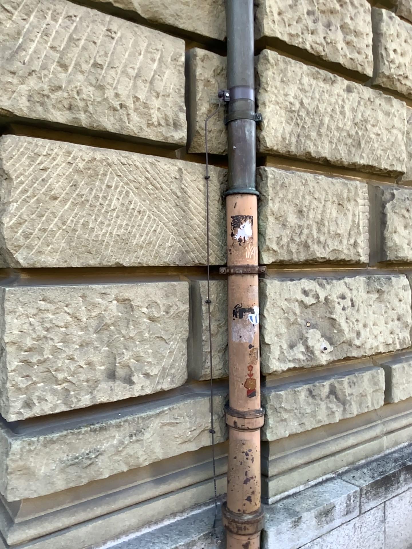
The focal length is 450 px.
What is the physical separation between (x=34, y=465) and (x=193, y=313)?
2.68 feet

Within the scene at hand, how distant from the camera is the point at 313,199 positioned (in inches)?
85.8

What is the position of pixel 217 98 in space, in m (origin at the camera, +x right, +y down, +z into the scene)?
(0.05, -0.76, 2.03)

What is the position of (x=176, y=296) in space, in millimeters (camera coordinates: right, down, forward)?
(-122, 115, 1897)

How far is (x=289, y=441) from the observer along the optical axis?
2.14 metres

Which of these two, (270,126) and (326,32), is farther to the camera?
(326,32)

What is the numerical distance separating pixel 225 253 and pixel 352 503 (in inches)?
52.5

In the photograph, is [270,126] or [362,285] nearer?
[270,126]

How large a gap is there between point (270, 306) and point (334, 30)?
4.82 feet

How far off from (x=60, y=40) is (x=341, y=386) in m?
1.95

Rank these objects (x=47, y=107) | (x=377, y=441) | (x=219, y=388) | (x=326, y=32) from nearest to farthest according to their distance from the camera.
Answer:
1. (x=47, y=107)
2. (x=219, y=388)
3. (x=326, y=32)
4. (x=377, y=441)

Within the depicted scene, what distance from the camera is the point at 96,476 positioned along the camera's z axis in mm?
1651

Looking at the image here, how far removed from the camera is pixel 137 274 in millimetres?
1841

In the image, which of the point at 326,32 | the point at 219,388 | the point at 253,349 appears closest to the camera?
the point at 253,349

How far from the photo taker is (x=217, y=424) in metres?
2.00

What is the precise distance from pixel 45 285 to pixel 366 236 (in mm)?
1733

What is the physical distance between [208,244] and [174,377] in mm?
587

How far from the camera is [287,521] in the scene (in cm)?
189

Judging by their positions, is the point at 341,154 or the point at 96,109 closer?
the point at 96,109

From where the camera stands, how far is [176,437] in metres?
1.86

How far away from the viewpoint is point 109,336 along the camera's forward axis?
170cm

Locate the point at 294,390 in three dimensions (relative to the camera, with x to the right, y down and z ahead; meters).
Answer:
(0.41, 0.56, 2.09)

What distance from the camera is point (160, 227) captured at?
1.84 m
